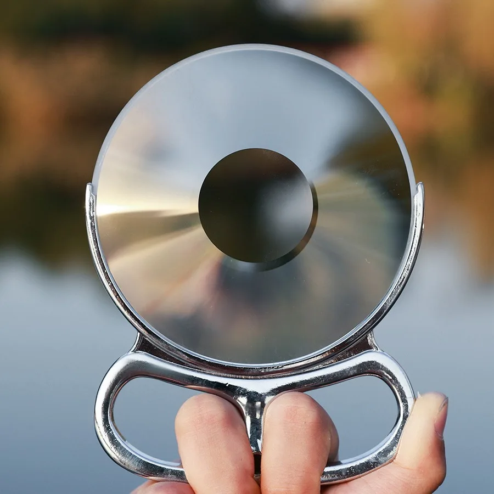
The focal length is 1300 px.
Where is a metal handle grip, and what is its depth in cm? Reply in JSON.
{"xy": [246, 403], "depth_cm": 31.2}
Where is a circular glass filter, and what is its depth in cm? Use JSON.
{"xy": [253, 205], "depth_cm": 31.1}
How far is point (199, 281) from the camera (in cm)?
30.8
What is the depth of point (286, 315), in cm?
30.9
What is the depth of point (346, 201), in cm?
30.7
